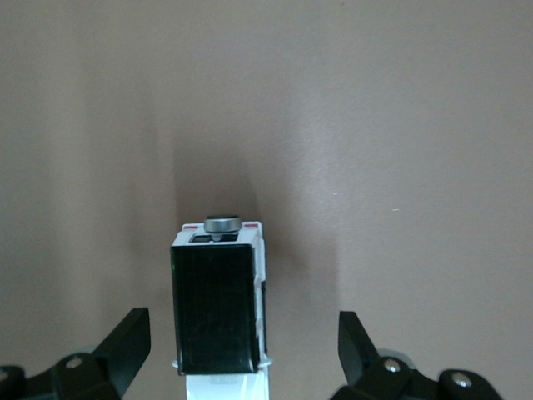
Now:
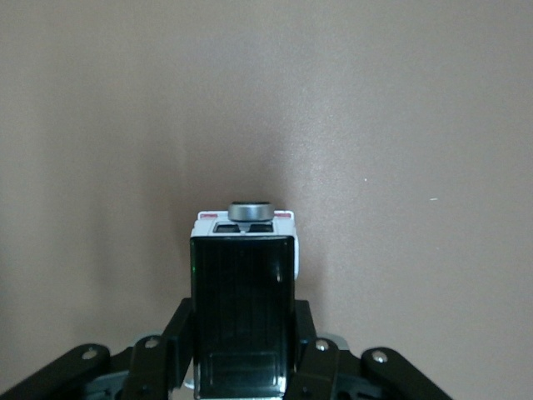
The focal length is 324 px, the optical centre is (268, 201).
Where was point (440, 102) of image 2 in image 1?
[398, 125]
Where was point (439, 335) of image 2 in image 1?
[401, 325]
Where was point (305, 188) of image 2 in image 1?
[282, 200]
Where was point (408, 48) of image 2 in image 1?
[368, 80]
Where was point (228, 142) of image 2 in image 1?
[217, 162]
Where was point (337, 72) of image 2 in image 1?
[308, 101]
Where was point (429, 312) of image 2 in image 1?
[392, 305]
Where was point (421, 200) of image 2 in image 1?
[383, 209]
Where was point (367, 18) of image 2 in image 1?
[332, 56]
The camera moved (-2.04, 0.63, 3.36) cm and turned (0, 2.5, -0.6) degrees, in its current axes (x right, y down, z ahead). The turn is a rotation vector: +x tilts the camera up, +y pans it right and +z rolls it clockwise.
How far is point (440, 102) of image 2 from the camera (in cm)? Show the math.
Same point in image 1: (398, 125)
Lens distortion: small
Corrected for the turn = (398, 125) rotated by (0, -2.5, 0.6) degrees = (383, 128)
Parallax in x = 383 - 440 = -57 px
Pixels from centre = 383 - 268 = 115 px
Depth = (focal length × move right - pixels from centre × move ahead) / parallax = (324 × (-2.04) - 115 × 3.36) / (-57) = (-660.96 - 386.4) / (-57) = -1047.36 / (-57) = 18.4 cm
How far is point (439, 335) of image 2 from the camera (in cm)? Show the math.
Same point in image 1: (401, 325)
Lens distortion: small
Corrected for the turn = (401, 325) rotated by (0, -2.5, 0.6) degrees = (383, 324)
Parallax in x = 383 - 439 = -56 px
Pixels from centre = 383 - 268 = 115 px
Depth = (focal length × move right - pixels from centre × move ahead) / parallax = (324 × (-2.04) - 115 × 3.36) / (-56) = (-660.96 - 386.4) / (-56) = -1047.36 / (-56) = 18.7 cm
